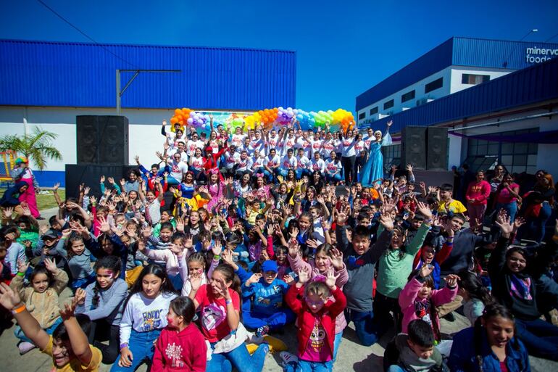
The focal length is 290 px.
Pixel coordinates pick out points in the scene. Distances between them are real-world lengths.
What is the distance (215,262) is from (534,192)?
641 cm

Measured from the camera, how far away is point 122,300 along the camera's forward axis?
2883 mm

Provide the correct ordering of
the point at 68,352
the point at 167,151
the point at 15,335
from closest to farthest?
the point at 68,352
the point at 15,335
the point at 167,151

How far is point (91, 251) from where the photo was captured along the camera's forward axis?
3.54 m

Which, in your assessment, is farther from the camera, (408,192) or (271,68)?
(271,68)

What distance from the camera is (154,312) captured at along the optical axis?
105 inches

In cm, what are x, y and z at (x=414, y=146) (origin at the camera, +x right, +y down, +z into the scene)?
(446, -129, 944)

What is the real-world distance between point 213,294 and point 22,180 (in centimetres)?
715

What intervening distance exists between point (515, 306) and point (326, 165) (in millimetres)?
6467

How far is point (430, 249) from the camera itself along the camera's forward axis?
340 cm

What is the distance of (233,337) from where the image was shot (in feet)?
8.82

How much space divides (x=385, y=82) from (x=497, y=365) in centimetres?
3331

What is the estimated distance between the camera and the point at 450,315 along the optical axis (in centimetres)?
353

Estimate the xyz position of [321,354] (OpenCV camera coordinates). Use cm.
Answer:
(37, 149, 253)

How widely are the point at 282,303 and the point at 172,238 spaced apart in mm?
1586

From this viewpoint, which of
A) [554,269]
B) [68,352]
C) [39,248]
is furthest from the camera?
[39,248]

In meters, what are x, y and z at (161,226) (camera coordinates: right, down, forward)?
(-1.60, 0.55, 3.91)

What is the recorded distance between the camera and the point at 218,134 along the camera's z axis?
9.65 metres

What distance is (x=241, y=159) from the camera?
28.8 feet

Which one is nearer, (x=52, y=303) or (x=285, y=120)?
(x=52, y=303)

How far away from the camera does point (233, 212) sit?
589 centimetres

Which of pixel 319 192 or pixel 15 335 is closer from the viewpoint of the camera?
pixel 15 335

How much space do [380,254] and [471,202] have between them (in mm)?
4850
